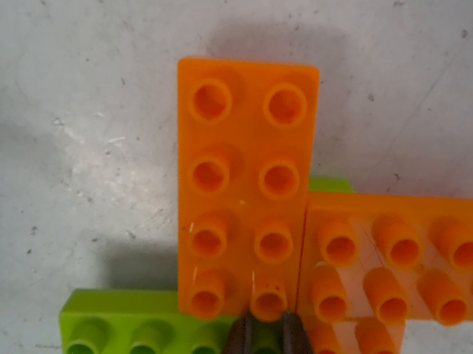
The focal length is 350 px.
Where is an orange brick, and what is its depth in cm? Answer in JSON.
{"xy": [245, 105], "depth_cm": 7.7}
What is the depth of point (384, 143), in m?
0.103
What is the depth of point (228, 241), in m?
0.086
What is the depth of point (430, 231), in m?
0.089
